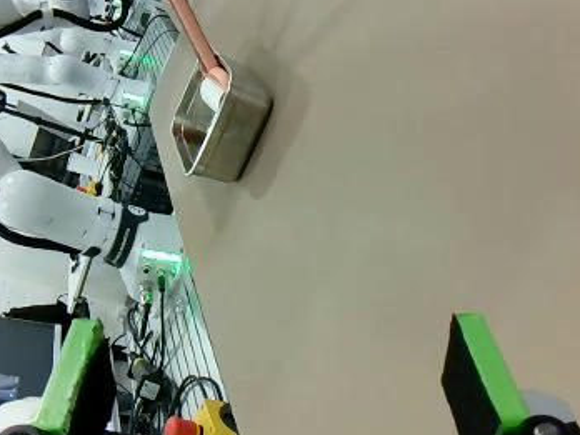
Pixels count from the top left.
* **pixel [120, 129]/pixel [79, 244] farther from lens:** Pixel [120, 129]
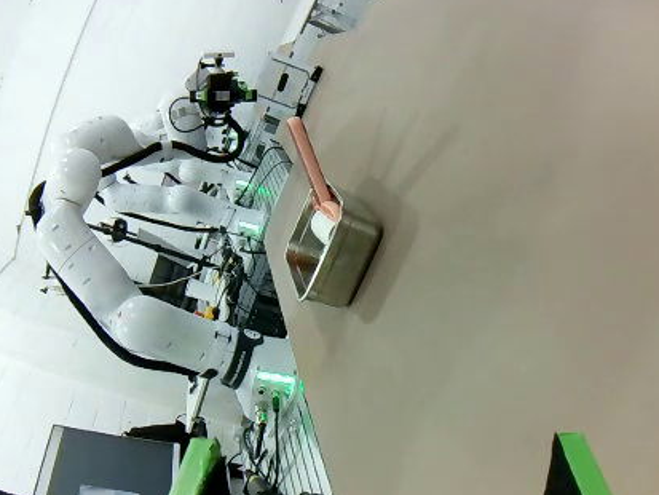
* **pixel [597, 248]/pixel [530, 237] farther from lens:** Pixel [530, 237]
